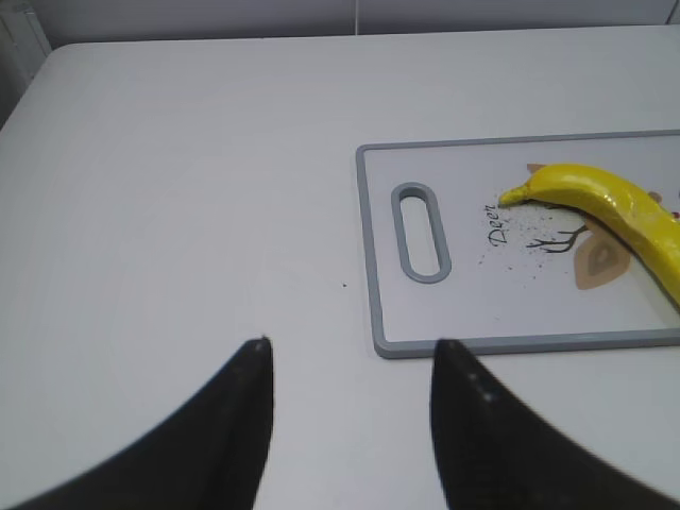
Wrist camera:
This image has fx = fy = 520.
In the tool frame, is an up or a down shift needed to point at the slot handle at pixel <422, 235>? down
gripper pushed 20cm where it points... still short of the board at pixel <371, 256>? yes
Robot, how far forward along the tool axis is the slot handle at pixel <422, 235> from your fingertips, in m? about 0.323m
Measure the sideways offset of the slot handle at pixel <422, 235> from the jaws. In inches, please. 2.5in to the right
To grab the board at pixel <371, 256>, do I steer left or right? right
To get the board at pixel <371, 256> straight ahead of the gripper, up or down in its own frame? down
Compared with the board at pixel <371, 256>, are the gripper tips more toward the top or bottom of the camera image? bottom
